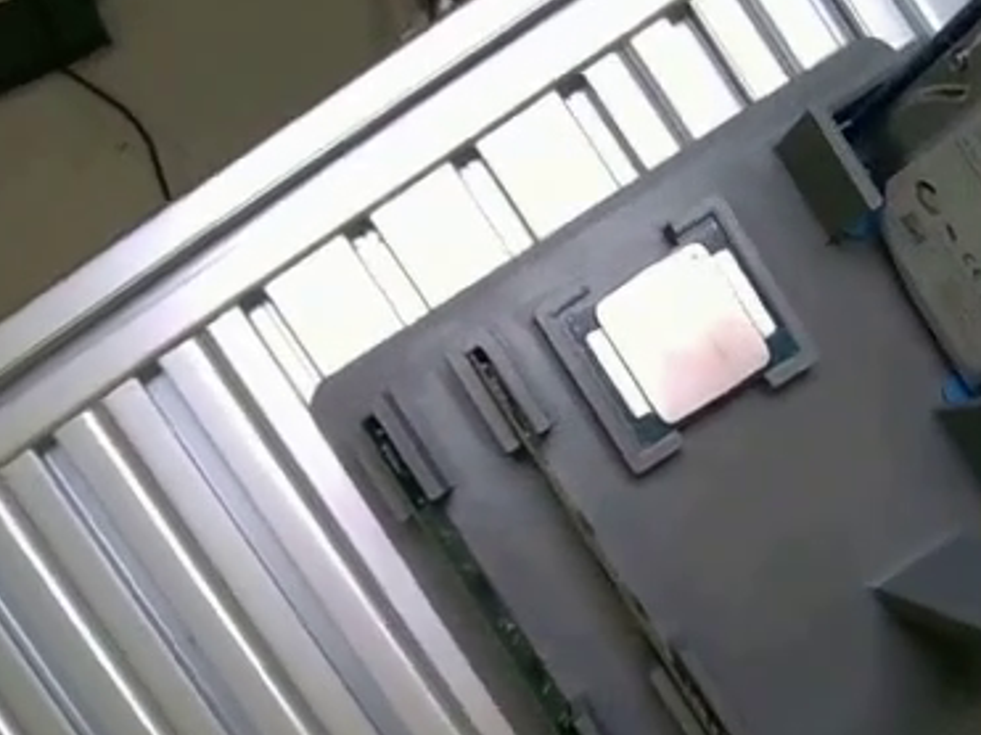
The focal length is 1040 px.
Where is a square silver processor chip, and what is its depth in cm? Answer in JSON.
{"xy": [686, 326], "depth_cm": 30.2}
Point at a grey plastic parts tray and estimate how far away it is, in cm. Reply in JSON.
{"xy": [651, 551], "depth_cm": 31.8}
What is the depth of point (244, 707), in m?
0.33
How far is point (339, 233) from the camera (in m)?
0.33
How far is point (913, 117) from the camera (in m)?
0.26
